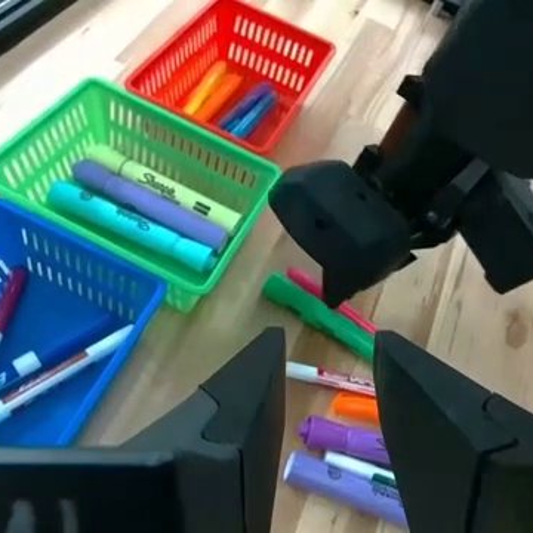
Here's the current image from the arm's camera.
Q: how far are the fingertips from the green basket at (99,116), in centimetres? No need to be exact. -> 30 centimeters.
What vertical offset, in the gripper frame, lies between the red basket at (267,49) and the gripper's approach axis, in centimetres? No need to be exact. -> Up 10 centimeters.
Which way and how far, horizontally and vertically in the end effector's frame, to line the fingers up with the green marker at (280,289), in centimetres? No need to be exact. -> Left 2 centimeters, down 7 centimeters.
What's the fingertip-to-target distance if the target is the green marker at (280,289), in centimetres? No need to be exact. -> 22 centimeters.
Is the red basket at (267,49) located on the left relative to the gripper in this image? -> Yes.
